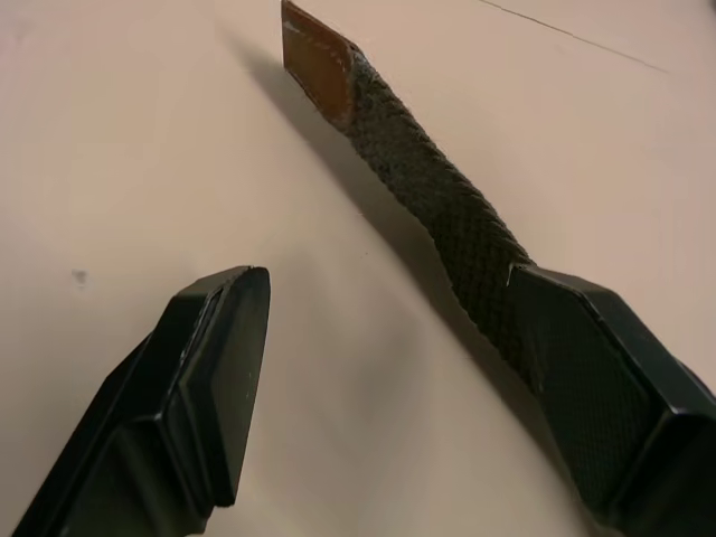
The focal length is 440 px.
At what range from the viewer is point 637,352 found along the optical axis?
6.1cm

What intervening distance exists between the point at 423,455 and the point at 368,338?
32mm

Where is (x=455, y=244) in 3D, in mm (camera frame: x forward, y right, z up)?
(124, 29, 6)

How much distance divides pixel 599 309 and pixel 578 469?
0.025 meters

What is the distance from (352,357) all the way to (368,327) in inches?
0.39

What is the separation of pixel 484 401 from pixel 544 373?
0.044 m

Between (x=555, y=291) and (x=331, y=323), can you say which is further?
(x=331, y=323)

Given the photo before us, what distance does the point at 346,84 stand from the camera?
0.396ft

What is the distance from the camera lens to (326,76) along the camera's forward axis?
12.4 cm

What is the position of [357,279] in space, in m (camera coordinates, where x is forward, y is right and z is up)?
(0.128, 0.001, -0.004)

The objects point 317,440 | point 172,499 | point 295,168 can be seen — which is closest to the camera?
point 172,499

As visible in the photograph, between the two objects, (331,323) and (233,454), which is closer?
(233,454)

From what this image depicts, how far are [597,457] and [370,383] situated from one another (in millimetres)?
58

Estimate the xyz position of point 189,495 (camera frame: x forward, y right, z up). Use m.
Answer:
(0.061, -0.023, -0.032)

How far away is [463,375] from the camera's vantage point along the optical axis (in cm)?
12.2

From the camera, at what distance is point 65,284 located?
0.334 feet

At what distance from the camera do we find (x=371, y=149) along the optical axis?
0.128m

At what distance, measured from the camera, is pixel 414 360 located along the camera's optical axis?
120 mm

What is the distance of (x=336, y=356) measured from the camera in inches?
4.50

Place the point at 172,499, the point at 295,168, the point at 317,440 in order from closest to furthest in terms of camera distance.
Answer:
the point at 172,499
the point at 317,440
the point at 295,168

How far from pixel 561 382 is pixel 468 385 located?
1.91 inches

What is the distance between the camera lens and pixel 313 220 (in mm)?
134

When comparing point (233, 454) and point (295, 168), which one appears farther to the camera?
point (295, 168)
